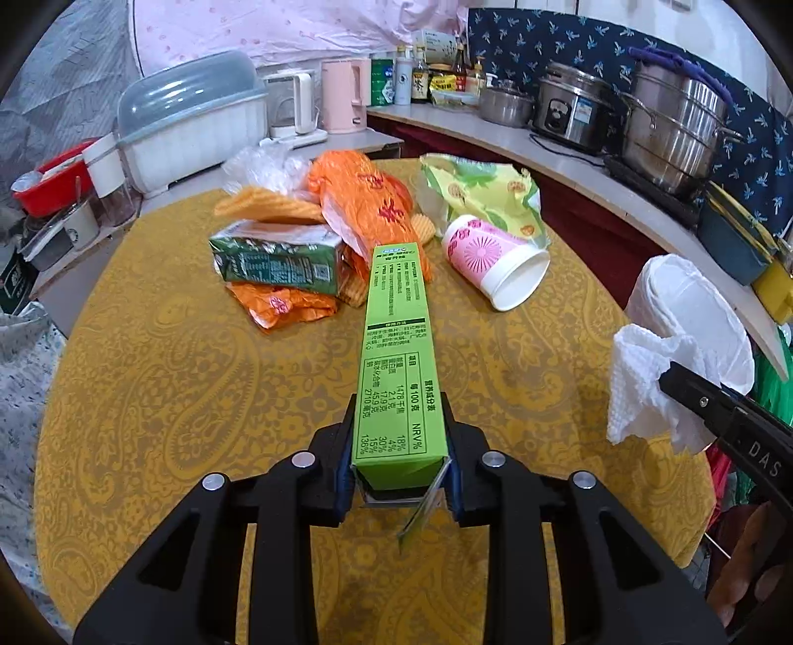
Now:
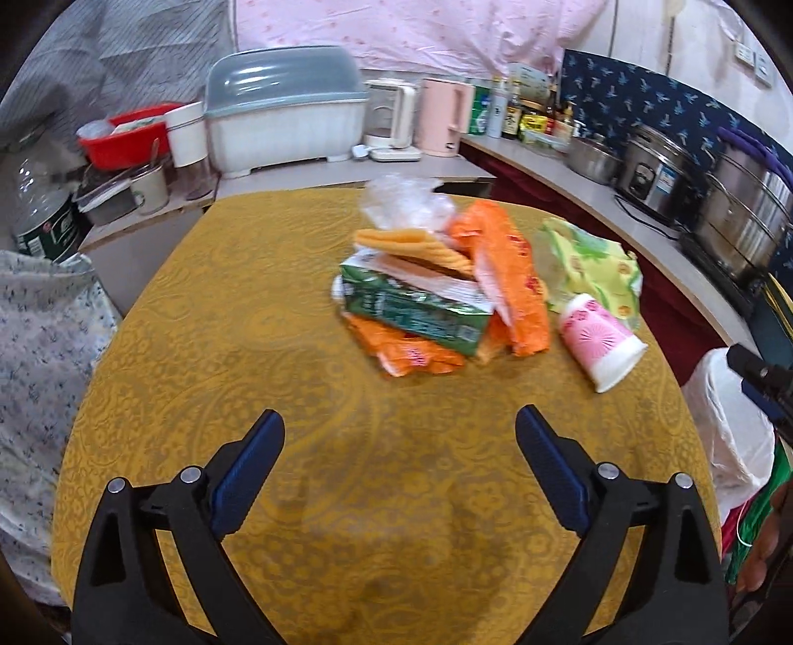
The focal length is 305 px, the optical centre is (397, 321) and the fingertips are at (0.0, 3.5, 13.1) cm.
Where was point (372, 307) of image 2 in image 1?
[239, 270]
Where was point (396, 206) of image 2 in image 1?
[250, 176]
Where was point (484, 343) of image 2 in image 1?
[353, 282]
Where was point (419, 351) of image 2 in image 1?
[279, 299]
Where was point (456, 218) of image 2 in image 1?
[308, 173]
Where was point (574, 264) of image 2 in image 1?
[454, 191]
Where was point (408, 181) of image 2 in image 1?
[258, 153]
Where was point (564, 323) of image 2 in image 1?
[448, 247]
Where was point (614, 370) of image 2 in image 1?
[511, 283]
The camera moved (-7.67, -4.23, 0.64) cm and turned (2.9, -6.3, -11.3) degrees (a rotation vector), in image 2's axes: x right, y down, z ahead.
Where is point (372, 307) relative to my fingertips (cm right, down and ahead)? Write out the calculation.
Match in image 1: (239, 270)
Lens distortion: too large to triangulate
Estimated depth: about 23.8 cm
Right of the camera = (x - centre x) * depth / focal length = (372 - 397) * 23.8 / 305 = -2.0 cm
Down from the camera = (y - centre y) * depth / focal length = (307 - 321) * 23.8 / 305 = -1.1 cm
From the fingertips = (right, down, depth) - fingertips = (-2.0, -1.1, 23.8) - (0.0, 3.5, 13.1) = (-2.0, -4.6, 10.7) cm
Between the fingers? no
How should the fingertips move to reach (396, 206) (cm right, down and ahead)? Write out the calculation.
Match in image 1: (250, 176)
Lens distortion: too large to triangulate
Estimated depth: about 22.8 cm
Right of the camera: about -0.1 cm
Down from the camera: about -9.1 cm
From the fingertips = (right, down, depth) - fingertips = (-0.1, -9.1, 22.8) - (0.0, 3.5, 13.1) = (-0.1, -12.6, 9.7) cm
Between the fingers? no
